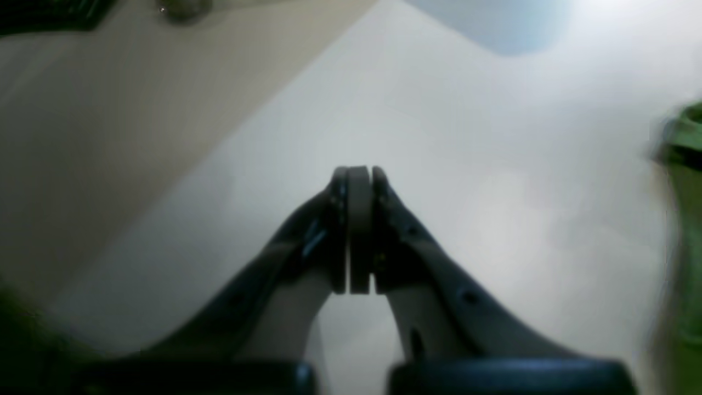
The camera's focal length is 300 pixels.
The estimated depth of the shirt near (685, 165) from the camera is twenty centimetres.
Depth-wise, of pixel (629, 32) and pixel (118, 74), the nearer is pixel (629, 32).
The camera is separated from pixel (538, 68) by twenty-five centimetres.
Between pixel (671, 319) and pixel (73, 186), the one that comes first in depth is pixel (671, 319).
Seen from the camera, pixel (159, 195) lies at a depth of twenty-seven centimetres.
